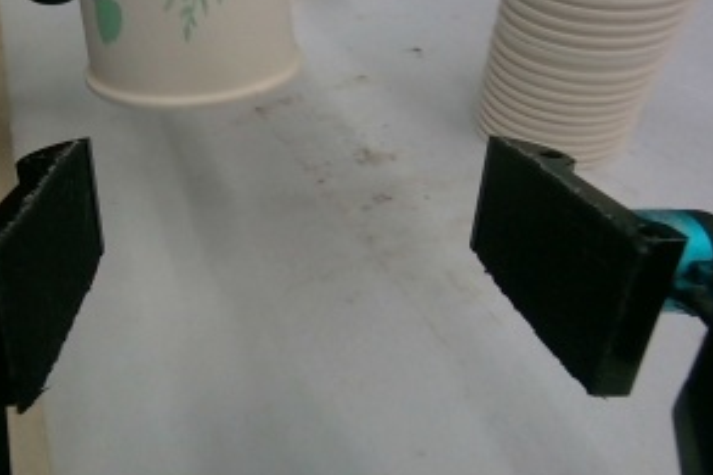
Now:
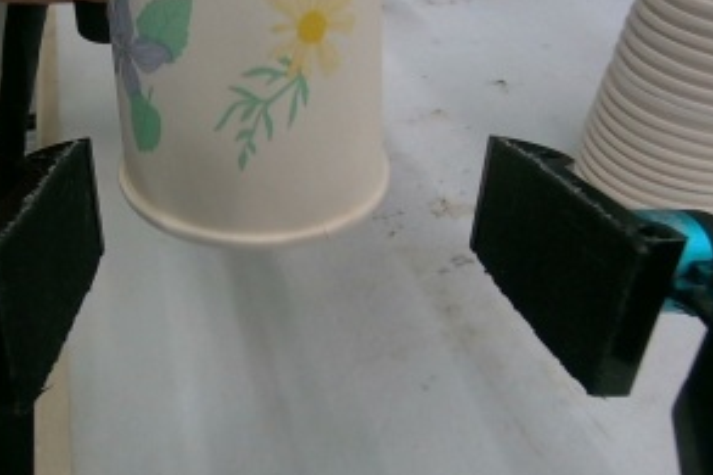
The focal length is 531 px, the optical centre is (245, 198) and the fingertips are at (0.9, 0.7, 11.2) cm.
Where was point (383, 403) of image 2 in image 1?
[314, 316]
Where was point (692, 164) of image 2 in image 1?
[563, 100]
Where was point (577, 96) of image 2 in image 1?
[480, 57]
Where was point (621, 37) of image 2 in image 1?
out of view
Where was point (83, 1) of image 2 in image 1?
out of view
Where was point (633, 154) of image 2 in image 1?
[518, 96]
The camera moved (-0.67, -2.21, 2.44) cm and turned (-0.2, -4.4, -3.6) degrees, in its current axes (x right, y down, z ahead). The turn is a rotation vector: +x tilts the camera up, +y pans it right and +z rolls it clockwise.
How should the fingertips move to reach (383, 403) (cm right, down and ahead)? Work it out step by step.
In image 1: (314, 316)
Lens distortion: small
Without the rotation = (314, 316) rotated by (0.2, 4.4, 3.6) degrees = (348, 321)
Disparity in y = 321 − 403 = -82 px
Pixels from centre = 321 − 198 = 123 px
Depth = (focal length × move down − pixels from centre × move ahead) / disparity = (531 × (-2.21) − 123 × 2.44) / (-82) = (-1173.51 − 300.12) / (-82) = -1473.63 / (-82) = 18.0 cm
Right of the camera = (x − centre x) × depth / focal length = (383 − 245) × 18.0 / 531 = 4.7 cm
Down from the camera = (y − centre y) × depth / focal length = (403 − 198) × 18.0 / 531 = 6.9 cm
From the fingertips = (right, down, depth) − fingertips = (4.7, 6.9, 18.0) − (0.9, 0.7, 11.2) = (3.8, 6.2, 6.8) cm
Between the fingers? no
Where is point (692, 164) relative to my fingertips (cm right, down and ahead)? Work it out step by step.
In image 1: (563, 100)
Lens distortion: small
Without the rotation = (563, 100) rotated by (0.2, 4.4, 3.6) degrees = (627, 115)
Disparity in x = 627 − 692 = -65 px
Pixels from centre = 627 − 245 = 382 px
Depth = (focal length × move right − pixels from centre × move ahead) / disparity = (531 × (-0.67) − 382 × 2.44) / (-65) = (-355.77 − 932.08) / (-65) = -1287.85 / (-65) = 19.8 cm
Right of the camera ≈ 16.9 cm
Down from the camera ≈ -1.3 cm
From the fingertips = (right, down, depth) − fingertips = (16.9, -1.3, 19.8) − (0.9, 0.7, 11.2) = (16.0, -2.0, 8.6) cm
Between the fingers? no
